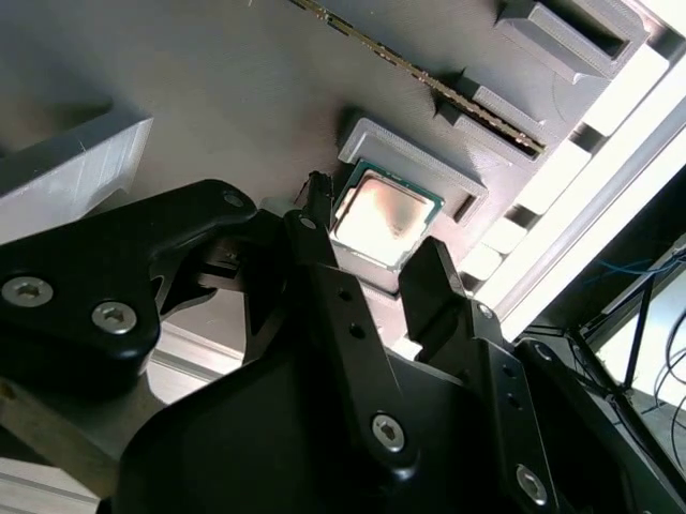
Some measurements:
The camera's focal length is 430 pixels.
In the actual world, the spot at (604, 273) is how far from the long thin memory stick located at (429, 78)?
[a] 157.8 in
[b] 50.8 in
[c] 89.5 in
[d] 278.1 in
b
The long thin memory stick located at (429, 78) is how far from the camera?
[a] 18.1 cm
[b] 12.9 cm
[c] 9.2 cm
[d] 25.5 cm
b
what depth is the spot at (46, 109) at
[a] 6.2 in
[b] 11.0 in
a
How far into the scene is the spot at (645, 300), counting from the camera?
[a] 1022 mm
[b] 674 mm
a
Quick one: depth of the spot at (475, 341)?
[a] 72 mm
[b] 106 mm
b
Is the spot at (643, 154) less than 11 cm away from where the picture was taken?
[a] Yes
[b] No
b
